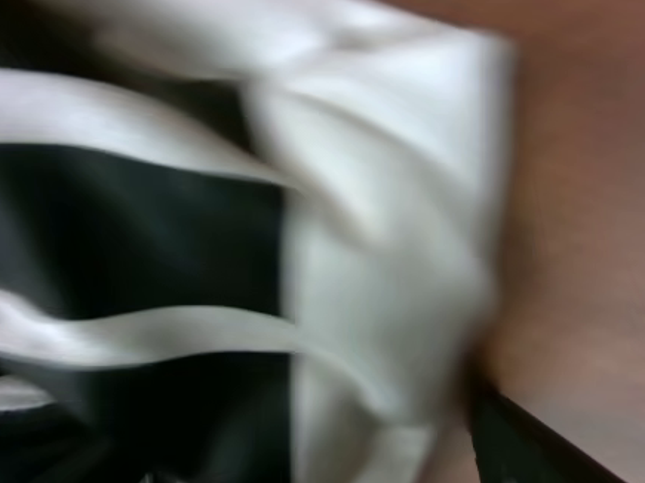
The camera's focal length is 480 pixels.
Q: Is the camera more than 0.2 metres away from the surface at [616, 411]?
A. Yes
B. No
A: B
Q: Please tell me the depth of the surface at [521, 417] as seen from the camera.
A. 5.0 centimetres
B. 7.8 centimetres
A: B
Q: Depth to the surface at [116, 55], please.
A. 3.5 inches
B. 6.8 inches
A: A
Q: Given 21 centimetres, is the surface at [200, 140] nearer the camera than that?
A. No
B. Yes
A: B
